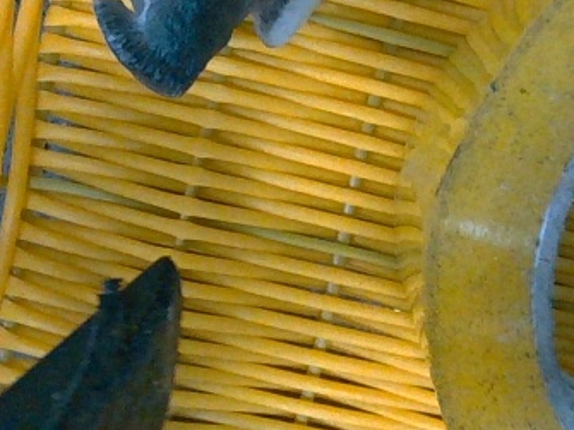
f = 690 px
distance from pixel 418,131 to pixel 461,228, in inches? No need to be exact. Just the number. 2
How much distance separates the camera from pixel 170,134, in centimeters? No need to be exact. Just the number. 14
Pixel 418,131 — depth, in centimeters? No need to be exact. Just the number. 13
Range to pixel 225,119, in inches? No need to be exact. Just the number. 5
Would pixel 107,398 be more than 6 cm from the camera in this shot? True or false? true
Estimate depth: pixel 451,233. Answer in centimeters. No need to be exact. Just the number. 9
